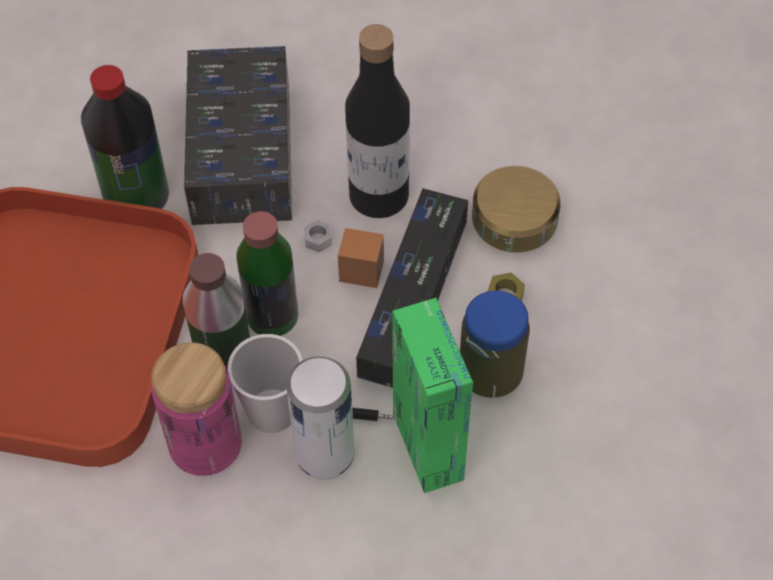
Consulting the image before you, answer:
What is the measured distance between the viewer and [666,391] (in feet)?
4.449

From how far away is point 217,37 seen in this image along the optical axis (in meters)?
1.589

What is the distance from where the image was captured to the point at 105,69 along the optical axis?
1.333 meters

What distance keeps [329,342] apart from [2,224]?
0.351 metres

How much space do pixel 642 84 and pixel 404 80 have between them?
0.250 metres

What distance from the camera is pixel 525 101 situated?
1539 millimetres

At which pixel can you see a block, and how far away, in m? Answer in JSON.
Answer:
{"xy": [361, 258], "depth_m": 1.382}

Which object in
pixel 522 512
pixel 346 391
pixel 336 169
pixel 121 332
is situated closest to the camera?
pixel 346 391

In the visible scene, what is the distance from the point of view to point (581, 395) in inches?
53.34

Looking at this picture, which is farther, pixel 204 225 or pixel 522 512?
pixel 204 225

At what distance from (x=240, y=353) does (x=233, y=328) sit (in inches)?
0.90

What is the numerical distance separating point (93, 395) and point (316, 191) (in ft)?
1.000

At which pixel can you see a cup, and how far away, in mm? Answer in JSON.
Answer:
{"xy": [264, 378], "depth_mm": 1340}

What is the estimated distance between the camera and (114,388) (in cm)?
135.8

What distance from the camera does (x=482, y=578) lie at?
1261mm

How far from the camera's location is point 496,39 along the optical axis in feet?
5.199

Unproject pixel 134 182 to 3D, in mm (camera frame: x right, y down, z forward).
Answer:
(-241, -102, 1410)

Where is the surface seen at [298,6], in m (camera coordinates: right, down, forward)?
(-0.096, -0.309, 1.612)

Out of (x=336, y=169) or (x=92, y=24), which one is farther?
(x=92, y=24)
